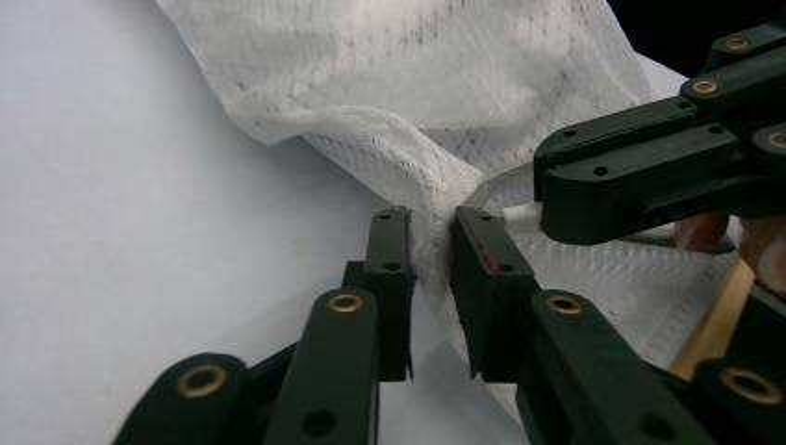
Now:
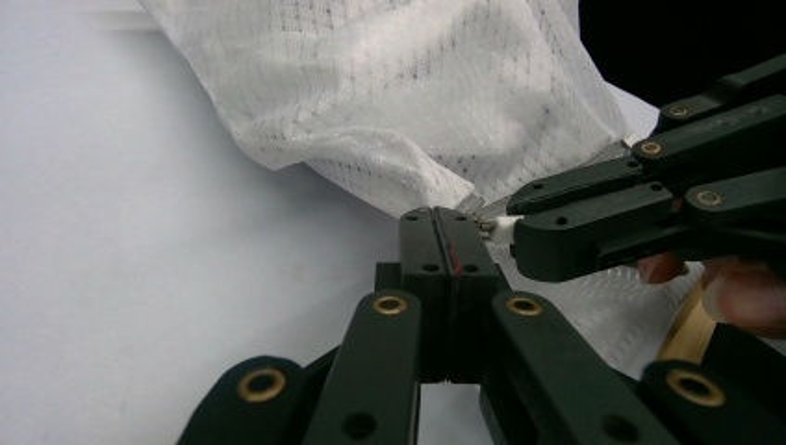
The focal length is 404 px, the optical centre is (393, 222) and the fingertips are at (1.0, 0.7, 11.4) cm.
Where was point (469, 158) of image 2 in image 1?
[478, 129]
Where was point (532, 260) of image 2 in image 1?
[563, 221]
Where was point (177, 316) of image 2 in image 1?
[166, 292]
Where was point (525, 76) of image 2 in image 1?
[541, 38]
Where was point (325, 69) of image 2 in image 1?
[321, 34]
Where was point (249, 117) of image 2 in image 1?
[240, 88]
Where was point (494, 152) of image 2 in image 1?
[504, 123]
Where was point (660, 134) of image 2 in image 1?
[715, 71]
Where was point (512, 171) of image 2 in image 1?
[523, 141]
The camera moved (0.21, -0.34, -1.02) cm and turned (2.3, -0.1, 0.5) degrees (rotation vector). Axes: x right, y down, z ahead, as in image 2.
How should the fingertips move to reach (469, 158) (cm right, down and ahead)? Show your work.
Same point in image 1: (478, 129)
Lens distortion: small
Corrected for the turn = (478, 129) rotated by (-2.3, 0.1, -0.5) degrees = (477, 145)
Parallax in y = 145 − 158 = -13 px
Pixels from centre = 145 − 222 = -77 px
Depth = (focal length × move down − pixels from centre × move ahead) ÷ parallax = (404 × (-0.34) − (-77) × (-1.02)) ÷ (-13) = (-137.36 − 78.54) ÷ (-13) = -215.9 ÷ (-13) = 16.6 cm
Right of the camera = (x − centre x) × depth ÷ focal length = (469 − 393) × 16.6 ÷ 404 = 3.1 cm
Down from the camera = (y − centre y) × depth ÷ focal length = (158 − 222) × 16.6 ÷ 404 = -2.6 cm
From the fingertips = (right, down, depth) − fingertips = (3.1, -2.6, 16.6) − (1.0, 0.7, 11.4) = (2.1, -3.3, 5.2) cm
Would the fingertips close on that exact spot? no
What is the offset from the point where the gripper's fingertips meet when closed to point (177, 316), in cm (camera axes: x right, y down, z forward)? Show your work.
Same point in image 1: (166, 292)
Lens distortion: small
Corrected for the turn = (166, 292) rotated by (-2.3, 0.1, -0.5) degrees = (166, 311)
Parallax in x = 166 − 177 = -11 px
Pixels from centre = 166 − 393 = -227 px
Depth = (focal length × move right − pixels from centre × move ahead) ÷ parallax = (404 × 0.21 − (-227) × (-1.02)) ÷ (-11) = (84.84 − 231.54) ÷ (-11) = -146.7 ÷ (-11) = 13.3 cm
Right of the camera = (x − centre x) × depth ÷ focal length = (177 − 393) × 13.3 ÷ 404 = -7.1 cm
Down from the camera = (y − centre y) × depth ÷ focal length = (316 − 222) × 13.3 ÷ 404 = 3.1 cm
From the fingertips = (right, down, depth) − fingertips = (-7.1, 3.1, 13.3) − (1.0, 0.7, 11.4) = (-8.1, 2.4, 1.9) cm
Would the fingertips close on that exact spot? no
